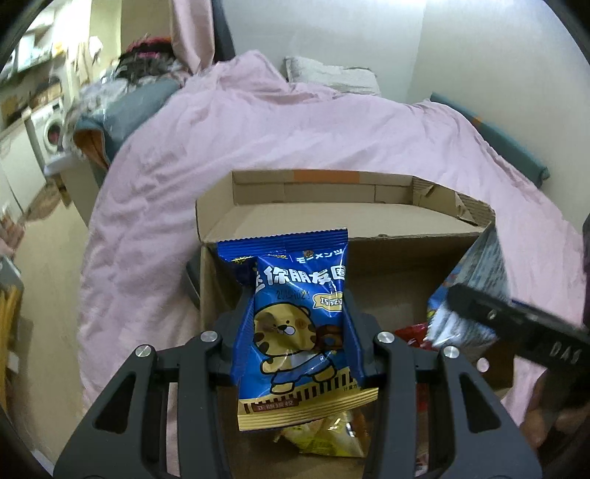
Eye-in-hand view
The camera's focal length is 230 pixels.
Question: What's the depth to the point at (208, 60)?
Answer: 66.6 cm

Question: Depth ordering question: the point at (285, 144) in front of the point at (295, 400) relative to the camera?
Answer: no

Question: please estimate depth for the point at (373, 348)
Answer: 7.4 cm

